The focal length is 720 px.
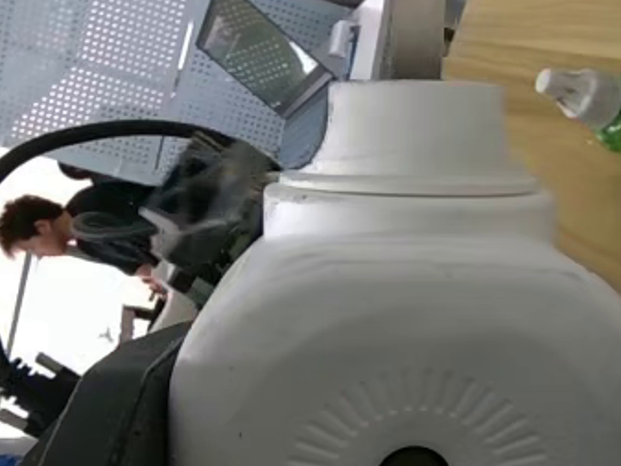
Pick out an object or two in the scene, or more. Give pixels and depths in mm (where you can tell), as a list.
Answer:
- person [54,233]
- white cap [616,107]: 362 mm

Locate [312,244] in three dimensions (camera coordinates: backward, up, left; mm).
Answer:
(-79, -1, 0)

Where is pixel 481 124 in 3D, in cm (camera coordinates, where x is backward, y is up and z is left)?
(-8.1, 1.2, -1.9)

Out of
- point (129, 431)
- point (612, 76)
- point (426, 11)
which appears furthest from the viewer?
point (612, 76)

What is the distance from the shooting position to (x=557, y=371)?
0.240ft

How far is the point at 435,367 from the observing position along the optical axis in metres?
0.074

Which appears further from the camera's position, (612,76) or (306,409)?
(612,76)

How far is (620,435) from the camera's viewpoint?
0.244 feet

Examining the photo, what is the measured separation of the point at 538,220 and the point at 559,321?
0.013 meters

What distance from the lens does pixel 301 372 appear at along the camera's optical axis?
0.243 feet

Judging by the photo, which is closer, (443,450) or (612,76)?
(443,450)

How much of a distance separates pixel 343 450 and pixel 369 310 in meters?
0.016

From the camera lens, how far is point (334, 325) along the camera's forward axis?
0.073 metres

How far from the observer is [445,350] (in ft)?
0.241

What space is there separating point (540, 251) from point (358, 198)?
0.021 meters

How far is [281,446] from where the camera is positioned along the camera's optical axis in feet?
0.248

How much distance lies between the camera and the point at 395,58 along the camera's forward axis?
93 mm
